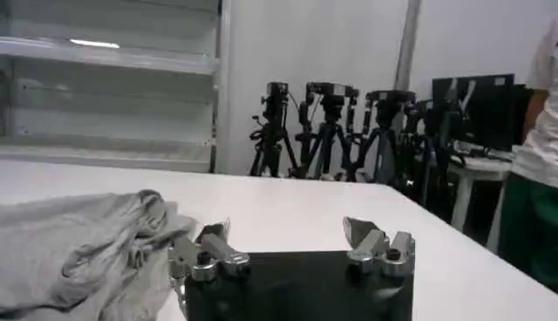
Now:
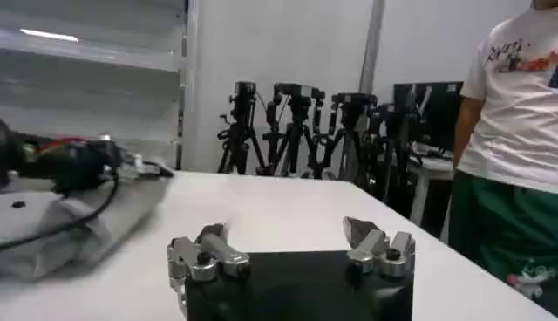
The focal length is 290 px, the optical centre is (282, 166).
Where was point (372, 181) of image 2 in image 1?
[410, 182]
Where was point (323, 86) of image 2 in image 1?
[356, 84]
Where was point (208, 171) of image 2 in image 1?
[239, 173]
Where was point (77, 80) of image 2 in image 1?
[118, 85]
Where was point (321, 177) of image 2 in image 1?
[354, 177]
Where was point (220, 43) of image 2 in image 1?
[251, 43]
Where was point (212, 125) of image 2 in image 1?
[245, 125]
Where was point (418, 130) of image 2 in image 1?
[459, 128]
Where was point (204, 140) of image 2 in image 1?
[237, 141]
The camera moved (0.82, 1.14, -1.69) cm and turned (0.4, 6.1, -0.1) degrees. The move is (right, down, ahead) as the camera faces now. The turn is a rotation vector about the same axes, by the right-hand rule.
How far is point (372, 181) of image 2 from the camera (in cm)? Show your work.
Match in image 1: (410, 182)
Lens distortion: small
With the camera's turn undone = (410, 182) rotated by (-0.4, -6.1, 0.1) degrees = (375, 184)
Shift in x = 375 − 372 = 3 px, too small to triangulate
Depth ≈ 130.9 cm
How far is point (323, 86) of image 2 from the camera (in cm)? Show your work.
Match in image 1: (356, 84)
Lens distortion: small
With the camera's turn undone = (356, 84) rotated by (-0.4, -6.1, 0.1) degrees = (324, 88)
Shift in y = 88 − 86 = 2 px, too small to triangulate
Depth ≈ 181.1 cm
